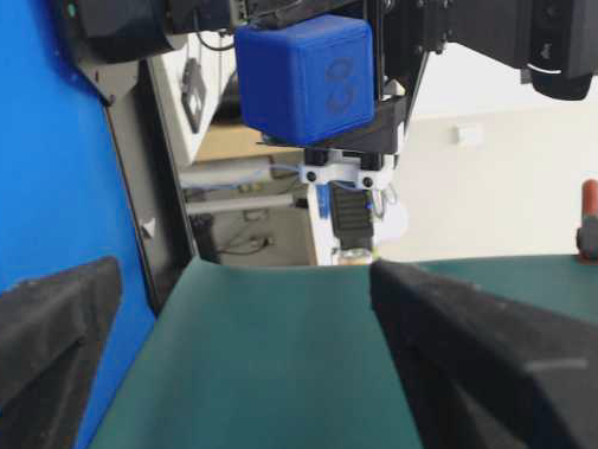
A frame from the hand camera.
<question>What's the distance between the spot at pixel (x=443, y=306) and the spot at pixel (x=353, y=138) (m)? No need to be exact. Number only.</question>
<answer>0.23</answer>
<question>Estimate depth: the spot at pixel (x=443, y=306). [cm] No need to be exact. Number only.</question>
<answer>12</answer>
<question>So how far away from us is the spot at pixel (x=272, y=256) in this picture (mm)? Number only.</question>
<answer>3213</answer>
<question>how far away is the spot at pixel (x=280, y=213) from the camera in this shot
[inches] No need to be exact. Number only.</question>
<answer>124</answer>
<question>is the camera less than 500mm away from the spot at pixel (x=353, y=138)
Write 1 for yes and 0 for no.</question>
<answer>1</answer>
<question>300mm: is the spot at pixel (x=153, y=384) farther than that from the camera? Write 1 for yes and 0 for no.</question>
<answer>1</answer>
